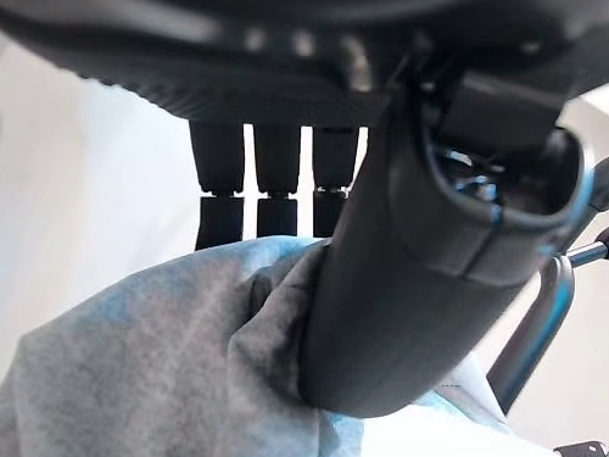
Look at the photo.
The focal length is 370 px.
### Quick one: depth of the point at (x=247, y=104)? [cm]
That's 7.3 centimeters.

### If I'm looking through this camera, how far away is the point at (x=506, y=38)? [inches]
That's 1.9 inches.

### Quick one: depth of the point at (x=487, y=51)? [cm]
4.9 centimeters.

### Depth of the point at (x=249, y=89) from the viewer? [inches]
The point at (x=249, y=89) sits about 2.5 inches away.

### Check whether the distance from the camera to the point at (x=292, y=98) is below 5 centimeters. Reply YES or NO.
NO

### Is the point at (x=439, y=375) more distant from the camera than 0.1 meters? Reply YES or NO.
NO

